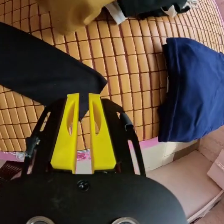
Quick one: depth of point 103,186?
Approximately 50 millimetres

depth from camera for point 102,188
Approximately 49 millimetres

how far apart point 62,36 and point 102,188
Approximately 261 millimetres

